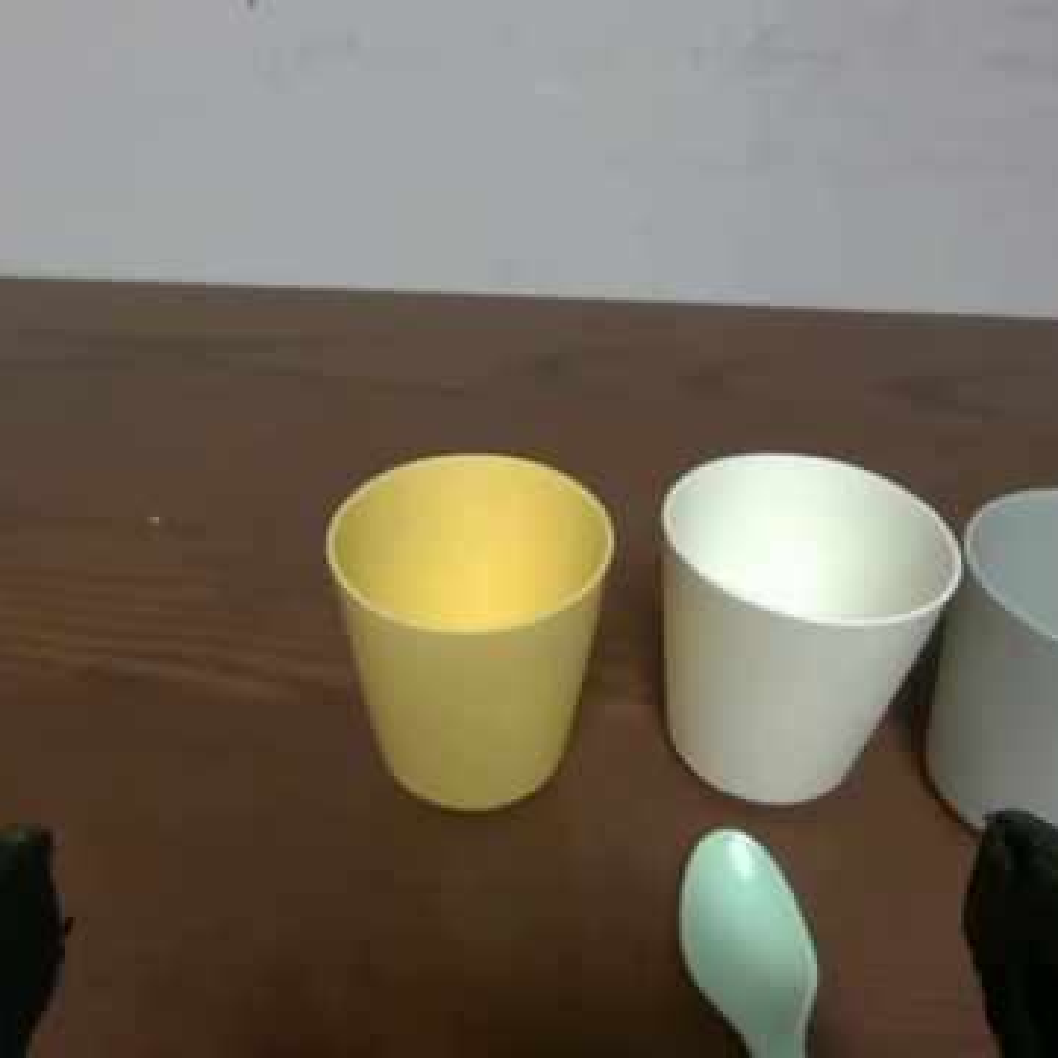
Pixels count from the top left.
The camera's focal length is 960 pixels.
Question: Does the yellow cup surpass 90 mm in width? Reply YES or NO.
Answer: NO.

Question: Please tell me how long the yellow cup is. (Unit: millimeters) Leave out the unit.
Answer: 101

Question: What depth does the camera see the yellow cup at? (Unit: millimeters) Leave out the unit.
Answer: 293

